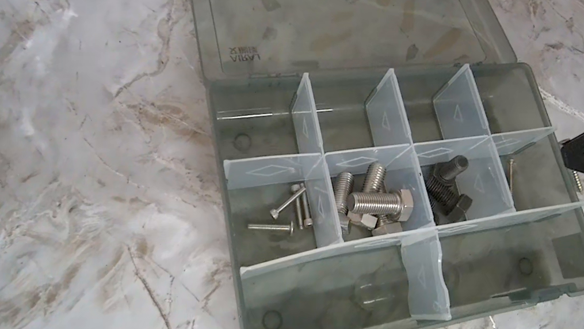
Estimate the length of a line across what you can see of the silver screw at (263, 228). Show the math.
True size ≈ 3.7 cm
Edges: (247, 228), (293, 228)
Apparent size = 293 − 247 = 46 px
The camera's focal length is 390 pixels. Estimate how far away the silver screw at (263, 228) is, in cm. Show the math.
Distance = focal length × true size / apparent size = 390 × 3.7 / 46 = 31.4 cm
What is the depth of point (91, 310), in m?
0.279
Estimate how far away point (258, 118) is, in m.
0.341
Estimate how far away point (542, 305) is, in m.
0.354
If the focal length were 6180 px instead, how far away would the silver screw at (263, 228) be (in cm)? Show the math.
Distance = focal length × true size / apparent size = 6180 × 3.7 / 46 = 497.1 cm
